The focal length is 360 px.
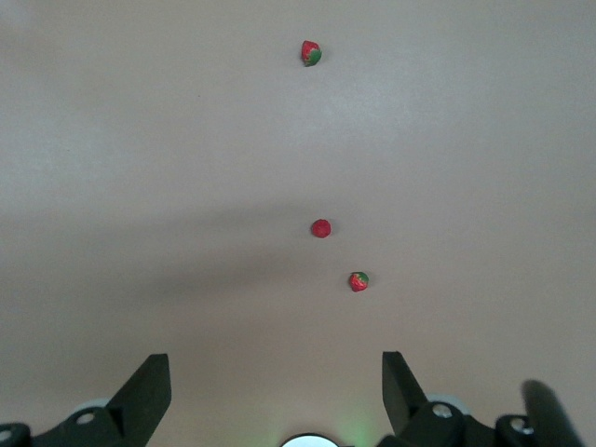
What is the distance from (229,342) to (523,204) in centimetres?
58.8

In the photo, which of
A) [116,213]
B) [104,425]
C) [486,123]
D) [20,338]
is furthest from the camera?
[20,338]

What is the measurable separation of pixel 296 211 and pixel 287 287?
14.2cm

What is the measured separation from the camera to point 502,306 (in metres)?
0.66

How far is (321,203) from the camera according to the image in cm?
62.9

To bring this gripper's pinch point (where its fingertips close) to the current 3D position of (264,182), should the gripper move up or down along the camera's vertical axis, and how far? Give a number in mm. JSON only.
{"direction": "up", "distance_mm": 134}

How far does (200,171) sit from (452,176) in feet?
1.41

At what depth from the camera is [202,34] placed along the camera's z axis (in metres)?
0.57

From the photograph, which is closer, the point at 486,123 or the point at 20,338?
the point at 486,123

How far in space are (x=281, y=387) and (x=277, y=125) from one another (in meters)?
0.50

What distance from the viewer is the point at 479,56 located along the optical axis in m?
0.57

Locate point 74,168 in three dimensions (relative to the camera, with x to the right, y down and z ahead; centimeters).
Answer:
(-39.5, -9.9, 62.4)

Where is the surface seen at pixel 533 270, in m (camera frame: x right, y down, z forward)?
(0.420, 0.082, 0.645)

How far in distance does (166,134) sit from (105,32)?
18.3 cm

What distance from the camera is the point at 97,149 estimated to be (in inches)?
24.27

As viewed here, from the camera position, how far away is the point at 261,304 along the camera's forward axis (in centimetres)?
67.2

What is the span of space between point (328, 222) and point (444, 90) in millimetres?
288

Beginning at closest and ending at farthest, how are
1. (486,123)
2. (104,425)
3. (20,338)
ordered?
(104,425) → (486,123) → (20,338)

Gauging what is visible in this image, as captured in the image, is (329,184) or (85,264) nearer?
(329,184)

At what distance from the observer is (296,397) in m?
0.71

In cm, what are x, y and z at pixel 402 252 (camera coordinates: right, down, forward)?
(18.3, 5.0, 64.4)

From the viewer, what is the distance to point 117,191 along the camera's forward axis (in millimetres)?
631

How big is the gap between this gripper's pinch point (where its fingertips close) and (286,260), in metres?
0.49

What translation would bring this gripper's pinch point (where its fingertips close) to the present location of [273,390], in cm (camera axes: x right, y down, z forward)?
(-4.3, 26.8, 54.7)

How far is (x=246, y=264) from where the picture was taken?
65.5cm

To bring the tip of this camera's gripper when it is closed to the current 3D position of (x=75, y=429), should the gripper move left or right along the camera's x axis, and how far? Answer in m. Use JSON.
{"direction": "left", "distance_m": 0.051}

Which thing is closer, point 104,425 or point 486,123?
point 104,425
